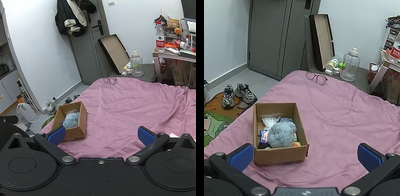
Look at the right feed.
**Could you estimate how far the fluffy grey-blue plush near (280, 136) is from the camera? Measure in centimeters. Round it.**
46 cm.

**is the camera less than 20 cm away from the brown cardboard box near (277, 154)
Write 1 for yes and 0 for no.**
0

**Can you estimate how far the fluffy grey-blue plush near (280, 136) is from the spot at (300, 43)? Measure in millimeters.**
1238 mm.

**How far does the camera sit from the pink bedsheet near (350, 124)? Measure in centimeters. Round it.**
68 cm.

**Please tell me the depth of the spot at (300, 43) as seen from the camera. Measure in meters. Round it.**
1.52 m.

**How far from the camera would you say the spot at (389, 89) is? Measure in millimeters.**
1151 mm.

